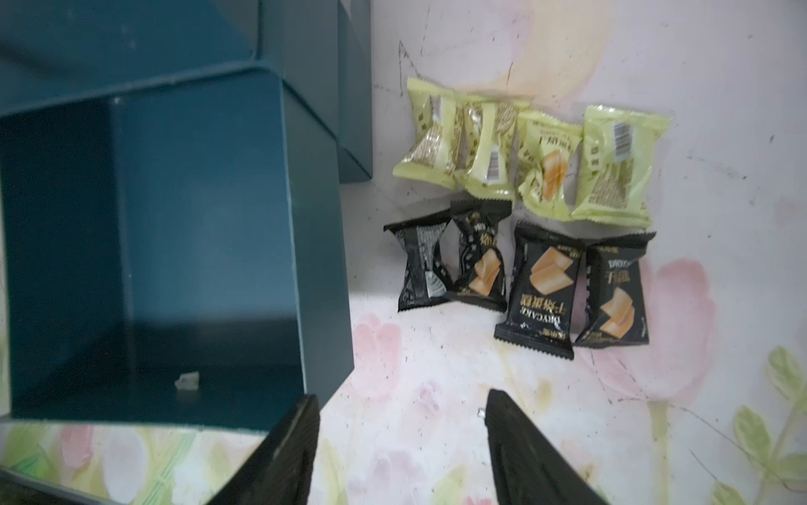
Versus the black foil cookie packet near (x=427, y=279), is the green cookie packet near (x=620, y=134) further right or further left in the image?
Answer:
Right.
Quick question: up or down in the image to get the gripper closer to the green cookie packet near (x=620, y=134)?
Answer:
Up.
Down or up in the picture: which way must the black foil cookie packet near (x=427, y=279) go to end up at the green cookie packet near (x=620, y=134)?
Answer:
Up.
